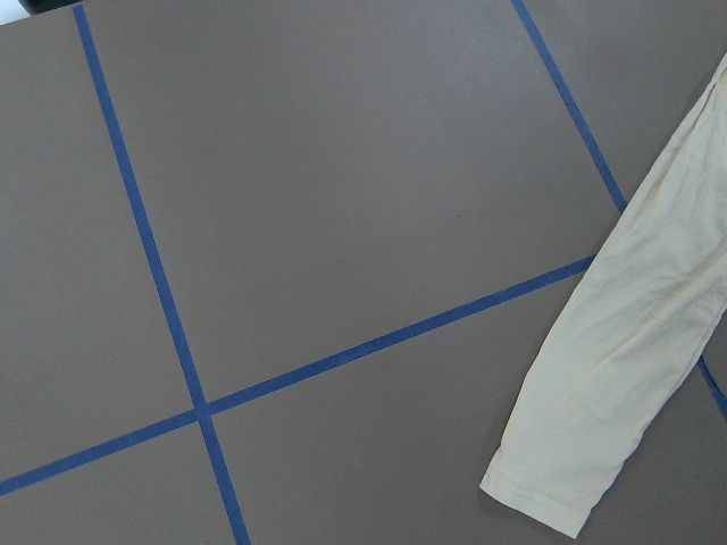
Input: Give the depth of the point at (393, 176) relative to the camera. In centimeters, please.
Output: 46.9 cm.
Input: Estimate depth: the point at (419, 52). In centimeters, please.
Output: 49.8 cm.
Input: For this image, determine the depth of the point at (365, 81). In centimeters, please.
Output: 48.8 cm.
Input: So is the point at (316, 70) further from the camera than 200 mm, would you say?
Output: Yes.
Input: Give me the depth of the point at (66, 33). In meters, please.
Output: 0.485 m.
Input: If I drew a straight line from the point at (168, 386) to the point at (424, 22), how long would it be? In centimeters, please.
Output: 40.3 cm.
